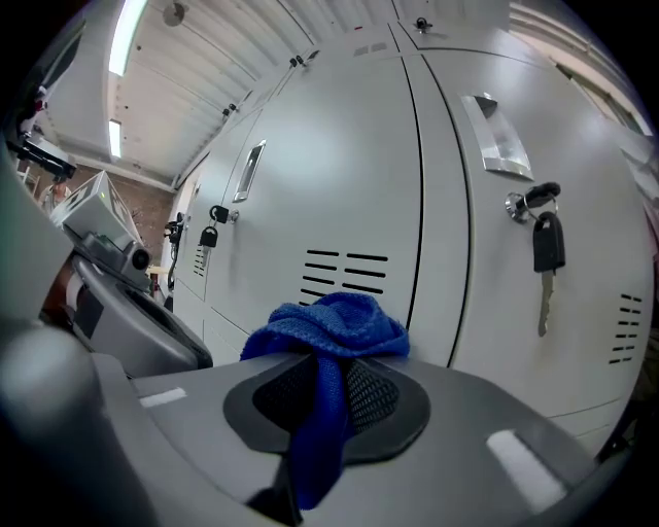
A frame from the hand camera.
Where in the image do you see the cloth, and how far from the camera (in inches)? Not visible? Then just say 'missing'.
<331, 324>, 3.7 inches
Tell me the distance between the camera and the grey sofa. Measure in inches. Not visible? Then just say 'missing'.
missing
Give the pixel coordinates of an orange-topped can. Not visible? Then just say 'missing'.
missing
The spot at pixel <414, 185> is less than 10 inches from camera, true? Return a boolean.
true
